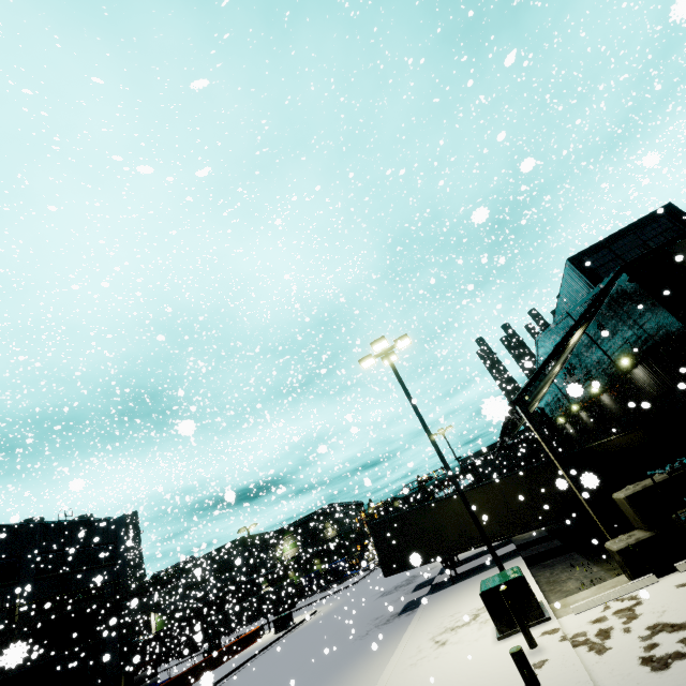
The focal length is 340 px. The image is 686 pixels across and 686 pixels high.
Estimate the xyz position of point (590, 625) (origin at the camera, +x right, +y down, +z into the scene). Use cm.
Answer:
(577, 660, 802)

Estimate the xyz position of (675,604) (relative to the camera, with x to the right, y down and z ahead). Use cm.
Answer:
(705, 553, 727)

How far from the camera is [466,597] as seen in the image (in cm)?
1434

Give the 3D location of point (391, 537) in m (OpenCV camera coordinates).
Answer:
(2.77, 11.04, 19.47)

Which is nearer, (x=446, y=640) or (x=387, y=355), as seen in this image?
(x=446, y=640)

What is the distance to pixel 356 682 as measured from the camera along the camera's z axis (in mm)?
11656

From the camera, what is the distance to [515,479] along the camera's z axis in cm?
1842

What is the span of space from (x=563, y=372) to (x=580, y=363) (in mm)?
3247

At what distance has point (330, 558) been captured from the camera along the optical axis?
241 ft

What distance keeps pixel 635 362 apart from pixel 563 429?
17.1 meters

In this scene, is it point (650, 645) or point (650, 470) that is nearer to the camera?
point (650, 645)

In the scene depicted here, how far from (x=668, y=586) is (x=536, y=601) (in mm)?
2949

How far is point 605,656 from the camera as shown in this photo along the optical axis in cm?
665

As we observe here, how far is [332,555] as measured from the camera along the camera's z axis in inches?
2884

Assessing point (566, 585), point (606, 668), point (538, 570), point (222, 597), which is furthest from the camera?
point (222, 597)

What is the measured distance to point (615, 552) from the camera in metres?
9.30

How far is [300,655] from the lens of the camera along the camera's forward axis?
64.2 feet

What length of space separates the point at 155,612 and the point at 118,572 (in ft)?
195

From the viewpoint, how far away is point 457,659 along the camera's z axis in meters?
9.05

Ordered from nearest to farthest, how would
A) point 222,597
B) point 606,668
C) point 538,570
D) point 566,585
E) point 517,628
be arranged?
point 606,668 → point 517,628 → point 566,585 → point 538,570 → point 222,597

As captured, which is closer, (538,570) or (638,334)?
(638,334)

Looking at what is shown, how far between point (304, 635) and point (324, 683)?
50.4 feet

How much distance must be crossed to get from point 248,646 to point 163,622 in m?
60.6
